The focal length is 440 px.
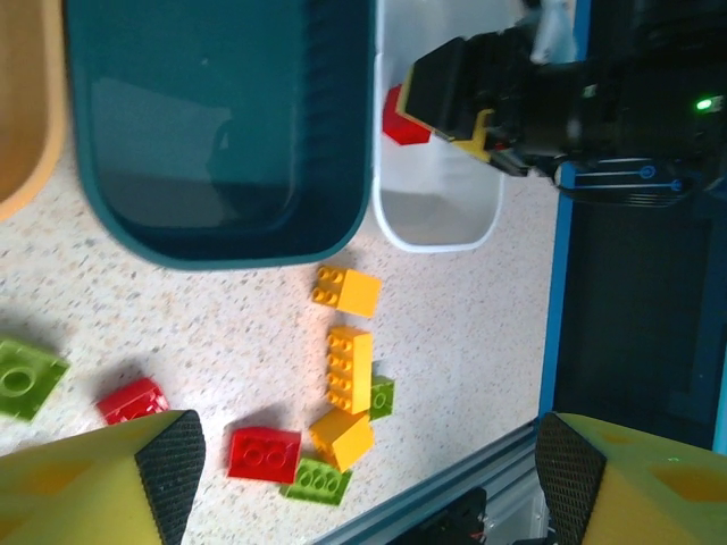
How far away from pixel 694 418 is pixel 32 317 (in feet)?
2.360

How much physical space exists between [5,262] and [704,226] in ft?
2.312

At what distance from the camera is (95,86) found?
0.232 m

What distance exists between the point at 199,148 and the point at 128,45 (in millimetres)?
64

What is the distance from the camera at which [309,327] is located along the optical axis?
1.150 feet

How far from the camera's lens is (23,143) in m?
0.189

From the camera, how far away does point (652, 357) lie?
607mm

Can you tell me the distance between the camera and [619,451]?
0.229 feet

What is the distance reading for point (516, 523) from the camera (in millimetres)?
647

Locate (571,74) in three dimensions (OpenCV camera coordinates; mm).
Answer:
(118, -112, 248)

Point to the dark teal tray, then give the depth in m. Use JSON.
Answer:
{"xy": [216, 136], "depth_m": 0.279}

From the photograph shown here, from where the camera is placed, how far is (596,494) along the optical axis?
0.070 meters

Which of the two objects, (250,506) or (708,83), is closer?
(708,83)

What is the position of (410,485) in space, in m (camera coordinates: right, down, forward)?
(0.050, 0.225, 0.464)

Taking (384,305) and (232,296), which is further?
(384,305)

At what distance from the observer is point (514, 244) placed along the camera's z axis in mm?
554

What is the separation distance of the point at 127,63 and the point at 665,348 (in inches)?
26.86

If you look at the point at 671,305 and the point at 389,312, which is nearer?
the point at 389,312
